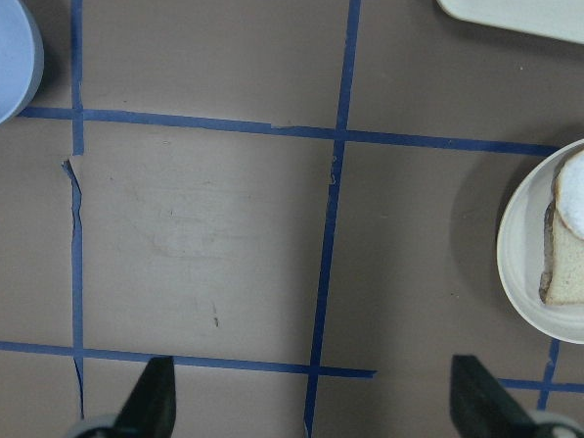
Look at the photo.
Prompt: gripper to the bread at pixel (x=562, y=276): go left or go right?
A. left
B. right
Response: B.

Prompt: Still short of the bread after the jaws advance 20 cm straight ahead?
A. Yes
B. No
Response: A.

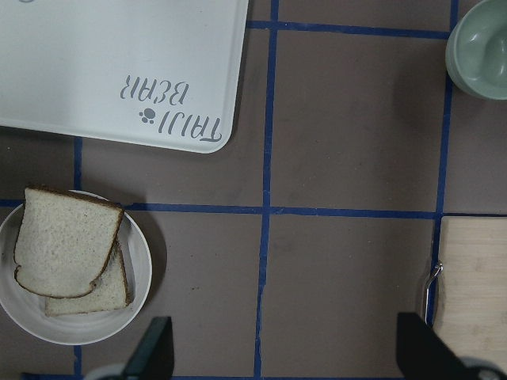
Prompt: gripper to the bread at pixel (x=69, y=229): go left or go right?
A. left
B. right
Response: A.

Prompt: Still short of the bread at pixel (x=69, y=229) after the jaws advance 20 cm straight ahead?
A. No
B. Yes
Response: B.

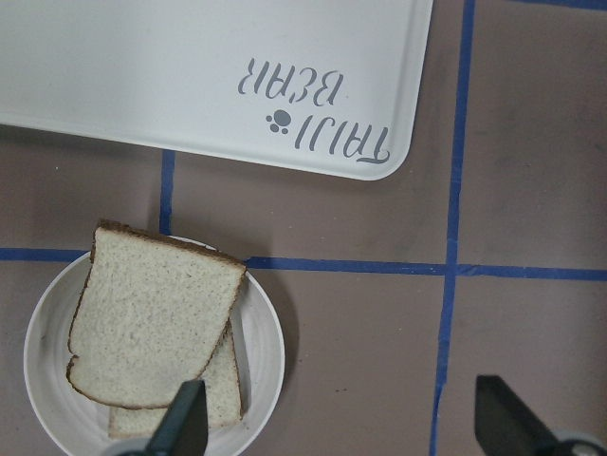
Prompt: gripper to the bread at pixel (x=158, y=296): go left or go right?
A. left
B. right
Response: A.

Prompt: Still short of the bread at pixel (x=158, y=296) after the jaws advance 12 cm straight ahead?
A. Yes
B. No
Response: A.

